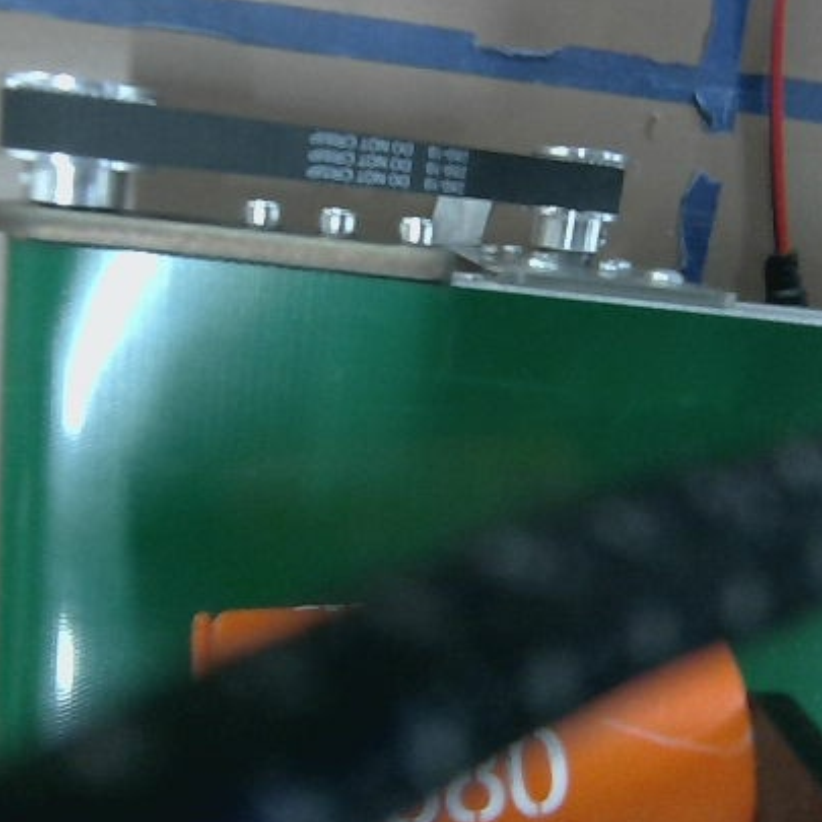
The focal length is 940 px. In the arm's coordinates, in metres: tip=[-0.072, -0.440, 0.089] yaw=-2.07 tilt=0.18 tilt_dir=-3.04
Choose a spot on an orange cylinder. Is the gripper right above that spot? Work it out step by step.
Orange cylinder: at (638, 784)
Going straight down, the gripper lands at: (461, 723)
Error right in the picture ≈ 0.022 m
Error up in the picture ≈ 0.004 m
Picture right, in the arm's axes = (cos(yaw), sin(yaw)) = (cos(-2.07), sin(-2.07)) = (-0.479, -0.878)
Picture up, in the arm's axes = (-sin(yaw), cos(yaw)) = (0.878, -0.479)
Move = error right * picture right + error up * picture up = 0.022 * (-0.479, -0.878) + 0.004 * (0.878, -0.479) = (-0.007, -0.021) m
Target = tip + move = (-0.072, -0.440) + (-0.007, -0.021) = (-0.079, -0.461) m
Length of the move = sqrt((-0.007)^2 + (-0.021)^2) = 0.022 m
Lined up (within 0.02 m)? 0.022 >= 0.02, so no
